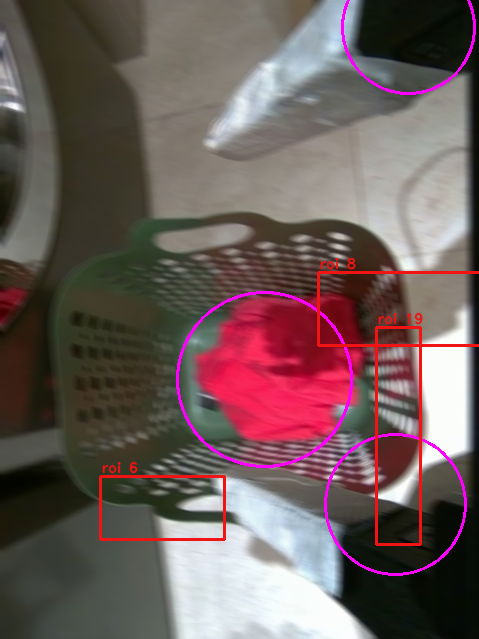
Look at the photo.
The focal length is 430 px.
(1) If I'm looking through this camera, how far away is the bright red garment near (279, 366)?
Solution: Close to 62.0 centimetres.
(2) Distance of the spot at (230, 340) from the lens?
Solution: Depth: 65.3 centimetres.
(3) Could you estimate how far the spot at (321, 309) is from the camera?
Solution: 62.9 centimetres, roughly.
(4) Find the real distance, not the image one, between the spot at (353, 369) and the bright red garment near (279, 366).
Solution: Roughly 11.0 centimetres.
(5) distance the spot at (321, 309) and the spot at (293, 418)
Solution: It's about 16.9 centimetres.
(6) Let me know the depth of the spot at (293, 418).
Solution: 64.2 centimetres, roughly.
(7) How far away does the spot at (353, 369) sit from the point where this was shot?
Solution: 63.0 centimetres from the camera.
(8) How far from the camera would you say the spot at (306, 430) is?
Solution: Estimated at 64.1 centimetres.
